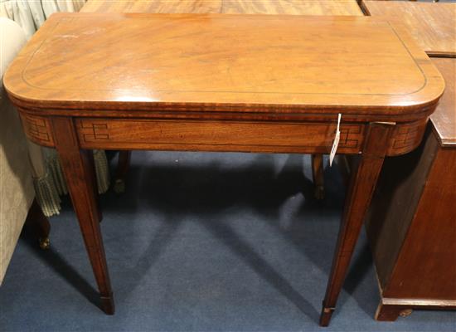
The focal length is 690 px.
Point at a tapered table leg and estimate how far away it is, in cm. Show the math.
Location: (355, 211)
Opposite edges: (322, 325), (381, 124)
Apparent size = √((381 - 322)² + (325 - 124)²) = 209 px
Physical size ≈ 48.8 cm
Distance = focal length × physical size / apparent size = 690 × 48.8 / 209 = 161.1 cm
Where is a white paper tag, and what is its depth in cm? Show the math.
Location: (335, 141)
Opposite edges: (330, 166), (341, 114)
Apparent size = √((341 - 330)² + (166 - 114)²) = 53 px
Physical size ≈ 11.3 cm
Distance = focal length × physical size / apparent size = 690 × 11.3 / 53 = 147.1 cm
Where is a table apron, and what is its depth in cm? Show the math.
Location: (216, 135)
Opposite edges: (77, 133), (361, 138)
Apparent size = √((361 - 77)² + (138 - 133)²) = 284 px
Physical size ≈ 61.4 cm
Distance = focal length × physical size / apparent size = 690 × 61.4 / 284 = 149.2 cm
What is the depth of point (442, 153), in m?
1.576
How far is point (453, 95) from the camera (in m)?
1.676
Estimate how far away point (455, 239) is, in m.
1.752
